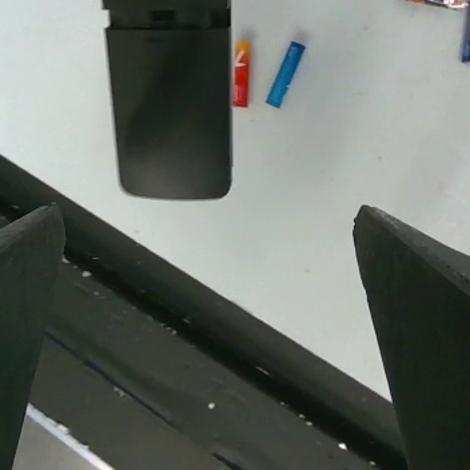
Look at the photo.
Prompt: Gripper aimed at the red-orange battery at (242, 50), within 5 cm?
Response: No.

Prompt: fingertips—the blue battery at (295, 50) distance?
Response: 20.7 cm.

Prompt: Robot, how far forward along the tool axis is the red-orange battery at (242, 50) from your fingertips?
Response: 18.9 cm.

